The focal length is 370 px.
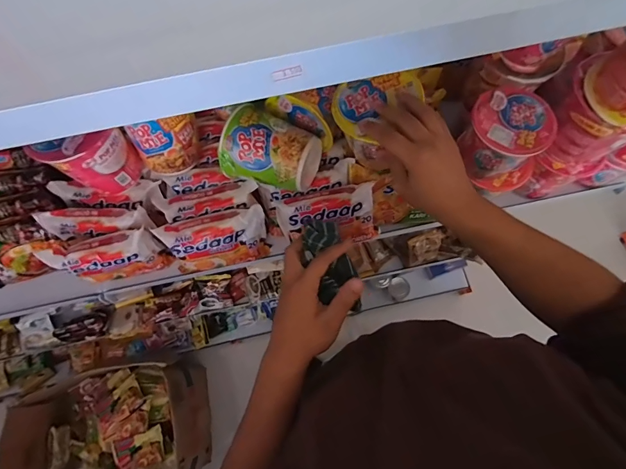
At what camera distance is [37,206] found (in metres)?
0.54

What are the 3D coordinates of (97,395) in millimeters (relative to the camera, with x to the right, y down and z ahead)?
(-706, 527, 1223)

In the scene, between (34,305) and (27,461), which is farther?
(27,461)

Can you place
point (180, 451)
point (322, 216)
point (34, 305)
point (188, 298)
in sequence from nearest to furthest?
point (322, 216), point (34, 305), point (188, 298), point (180, 451)

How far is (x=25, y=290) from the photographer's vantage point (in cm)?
61.6

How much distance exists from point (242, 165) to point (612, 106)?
41.9cm

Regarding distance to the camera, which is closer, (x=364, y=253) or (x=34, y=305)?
(x=34, y=305)

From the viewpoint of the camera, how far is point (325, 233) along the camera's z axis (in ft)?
1.38

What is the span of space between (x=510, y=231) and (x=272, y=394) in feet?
1.01

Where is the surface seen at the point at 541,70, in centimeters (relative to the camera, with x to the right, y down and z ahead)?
(28.2, -20.2, 44.6)

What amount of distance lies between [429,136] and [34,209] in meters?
0.55

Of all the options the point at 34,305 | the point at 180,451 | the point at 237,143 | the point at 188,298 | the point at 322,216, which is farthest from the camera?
the point at 180,451

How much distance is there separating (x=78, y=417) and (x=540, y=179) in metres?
1.49

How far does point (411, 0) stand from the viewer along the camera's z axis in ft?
2.26

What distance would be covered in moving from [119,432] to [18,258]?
0.75 m

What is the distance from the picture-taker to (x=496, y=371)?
0.999ft

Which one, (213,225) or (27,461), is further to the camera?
(27,461)

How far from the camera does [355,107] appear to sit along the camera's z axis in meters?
0.44

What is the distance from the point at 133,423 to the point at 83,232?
0.80 m

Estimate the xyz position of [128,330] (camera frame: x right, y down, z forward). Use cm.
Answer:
(-45.6, 23.8, 92.1)

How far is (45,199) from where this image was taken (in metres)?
0.54

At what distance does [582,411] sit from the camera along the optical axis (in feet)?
0.80

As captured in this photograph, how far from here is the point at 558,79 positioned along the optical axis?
54.5cm
